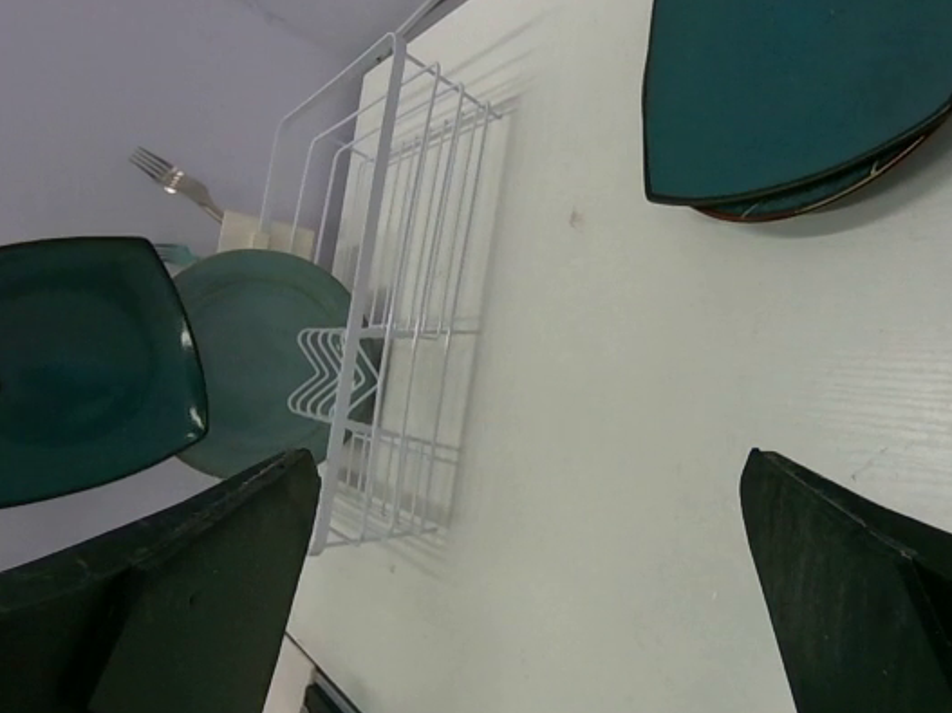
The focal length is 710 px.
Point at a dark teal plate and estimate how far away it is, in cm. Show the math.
Position in the image: (80, 390)
Edges: (45, 240), (87, 487)
Size in the image = √((87 - 45)² + (487 - 240)²) = 251 px
Real size ≈ 18.8 cm
Depth = focal length · real size / size in the image = 710 · 18.8 / 251 = 53.2 cm
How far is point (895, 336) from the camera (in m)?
0.31
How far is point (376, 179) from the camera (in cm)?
52.0
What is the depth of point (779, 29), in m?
0.35
